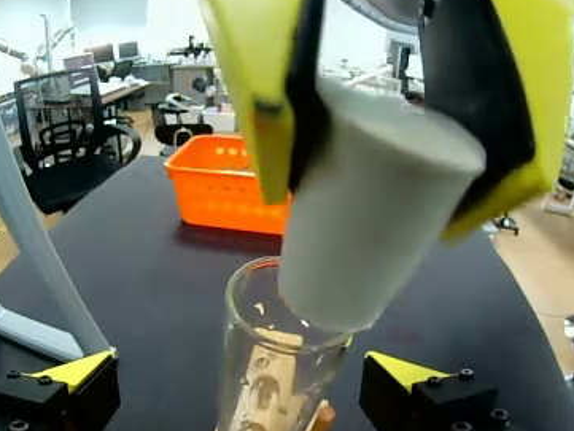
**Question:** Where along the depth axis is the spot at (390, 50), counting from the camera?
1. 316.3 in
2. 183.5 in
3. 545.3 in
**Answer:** 2. 183.5 in

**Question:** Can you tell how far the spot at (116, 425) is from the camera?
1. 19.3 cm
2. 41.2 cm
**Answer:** 1. 19.3 cm

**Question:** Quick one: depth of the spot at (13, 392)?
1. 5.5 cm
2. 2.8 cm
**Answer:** 1. 5.5 cm

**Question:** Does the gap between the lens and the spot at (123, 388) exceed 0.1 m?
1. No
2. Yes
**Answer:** 2. Yes

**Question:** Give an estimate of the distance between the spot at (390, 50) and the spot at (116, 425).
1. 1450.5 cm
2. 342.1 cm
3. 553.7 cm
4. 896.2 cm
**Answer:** 3. 553.7 cm

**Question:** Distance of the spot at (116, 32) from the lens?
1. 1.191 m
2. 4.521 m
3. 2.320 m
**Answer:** 2. 4.521 m

